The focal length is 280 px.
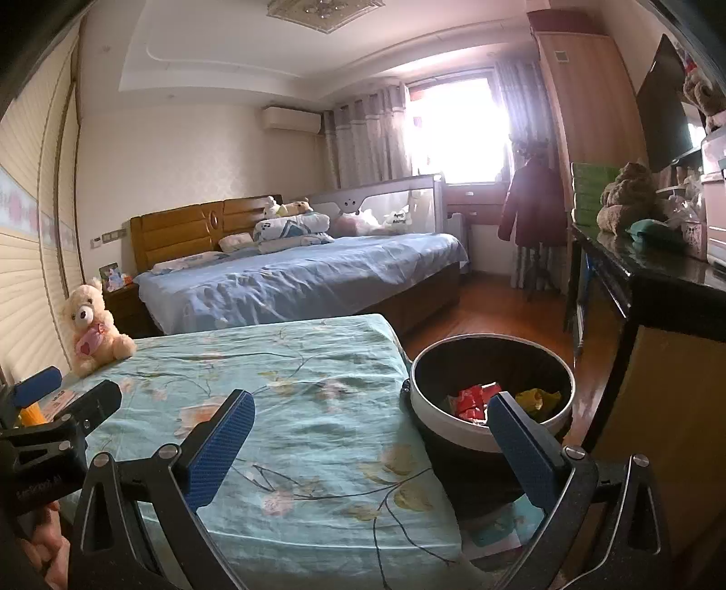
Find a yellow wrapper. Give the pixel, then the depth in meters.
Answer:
[537,399], 0.285 meters

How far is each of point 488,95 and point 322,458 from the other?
3.116 meters

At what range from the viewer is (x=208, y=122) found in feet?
6.976

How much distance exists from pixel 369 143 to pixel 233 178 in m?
1.602

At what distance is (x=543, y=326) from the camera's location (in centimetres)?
153.7

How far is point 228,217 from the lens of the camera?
8.261ft

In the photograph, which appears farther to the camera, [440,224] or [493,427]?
[440,224]

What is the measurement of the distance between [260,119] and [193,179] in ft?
3.785

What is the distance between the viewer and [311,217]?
2036mm

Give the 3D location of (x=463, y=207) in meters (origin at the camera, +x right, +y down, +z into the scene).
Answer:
(0.947, -1.042, 2.553)

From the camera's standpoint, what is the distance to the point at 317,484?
0.686 ft

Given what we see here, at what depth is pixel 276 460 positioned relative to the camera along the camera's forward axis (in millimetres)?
237

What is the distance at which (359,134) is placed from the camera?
2885 millimetres

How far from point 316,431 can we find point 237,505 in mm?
120

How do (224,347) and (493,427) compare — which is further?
(224,347)

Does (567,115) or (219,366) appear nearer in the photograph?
(219,366)

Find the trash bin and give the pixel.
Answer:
[487,437]

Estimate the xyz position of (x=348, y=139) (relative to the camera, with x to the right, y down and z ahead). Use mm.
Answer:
(-263, -2157, 3024)

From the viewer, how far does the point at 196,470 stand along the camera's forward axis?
60 millimetres
